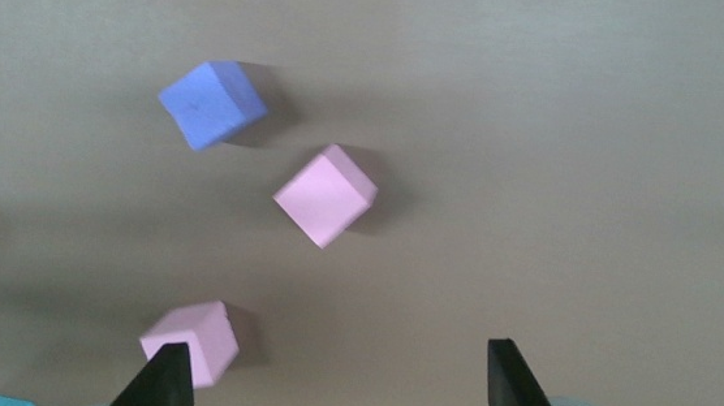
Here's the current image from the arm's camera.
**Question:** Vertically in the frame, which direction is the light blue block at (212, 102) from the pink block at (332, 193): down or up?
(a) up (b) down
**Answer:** (a)

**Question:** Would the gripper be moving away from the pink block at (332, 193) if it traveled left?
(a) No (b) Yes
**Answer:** (a)

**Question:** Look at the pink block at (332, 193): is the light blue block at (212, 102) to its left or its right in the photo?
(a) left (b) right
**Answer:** (a)

